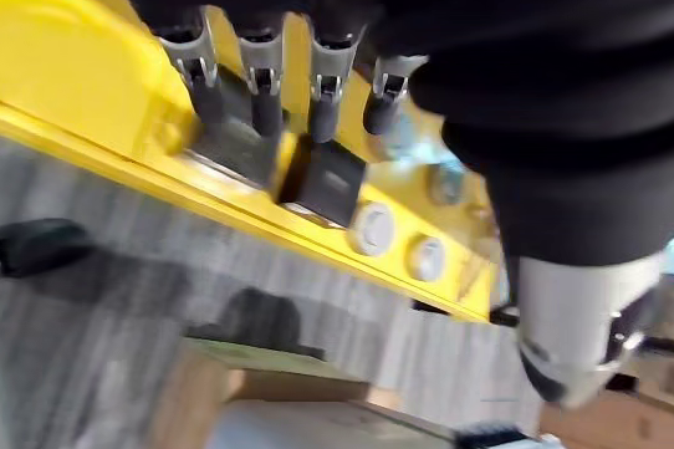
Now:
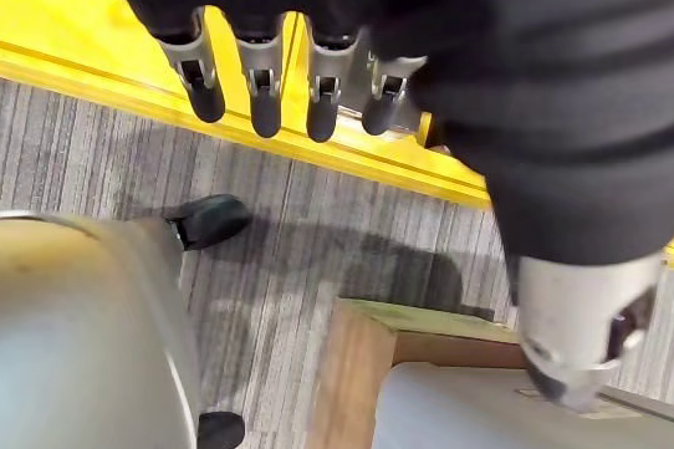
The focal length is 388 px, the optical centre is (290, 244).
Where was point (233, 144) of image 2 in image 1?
[82, 171]
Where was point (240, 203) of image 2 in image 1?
[81, 231]
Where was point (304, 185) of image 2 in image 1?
[156, 222]
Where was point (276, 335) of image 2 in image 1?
[106, 378]
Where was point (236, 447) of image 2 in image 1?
out of view
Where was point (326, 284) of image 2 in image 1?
[170, 323]
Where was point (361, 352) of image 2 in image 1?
[197, 394]
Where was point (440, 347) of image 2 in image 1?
[272, 386]
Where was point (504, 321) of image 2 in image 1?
[334, 360]
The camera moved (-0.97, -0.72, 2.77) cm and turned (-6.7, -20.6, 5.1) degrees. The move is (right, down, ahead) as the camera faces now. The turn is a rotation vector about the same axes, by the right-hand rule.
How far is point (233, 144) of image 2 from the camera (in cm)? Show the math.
Match in image 1: (82, 171)
Lens distortion: small
With the camera's turn undone = (82, 171) rotated by (6.7, 20.6, -5.1) degrees = (229, 145)
Disparity in x = 229 - 233 = -4 px, too small to triangulate
Depth: about 60.0 cm
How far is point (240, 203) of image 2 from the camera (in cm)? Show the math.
Match in image 1: (81, 231)
Lens distortion: small
With the camera's turn undone = (81, 231) rotated by (6.7, 20.6, -5.1) degrees = (234, 200)
Disparity in x = 234 - 240 = -6 px, too small to triangulate
Depth: about 59.6 cm
